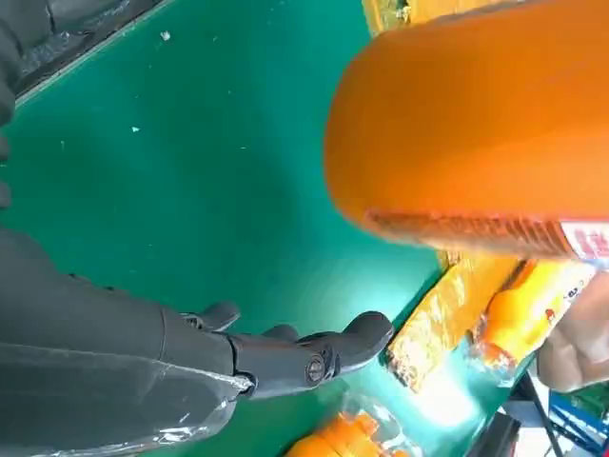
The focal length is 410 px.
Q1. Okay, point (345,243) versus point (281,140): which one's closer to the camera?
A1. point (281,140)

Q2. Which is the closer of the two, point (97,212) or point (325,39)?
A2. point (97,212)

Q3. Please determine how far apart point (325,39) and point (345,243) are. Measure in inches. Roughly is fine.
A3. roughly 6 inches

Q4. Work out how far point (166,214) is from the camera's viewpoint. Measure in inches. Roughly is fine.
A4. roughly 9 inches

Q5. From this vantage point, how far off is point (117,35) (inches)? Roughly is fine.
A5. roughly 7 inches

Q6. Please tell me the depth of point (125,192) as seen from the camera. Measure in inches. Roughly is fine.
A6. roughly 8 inches

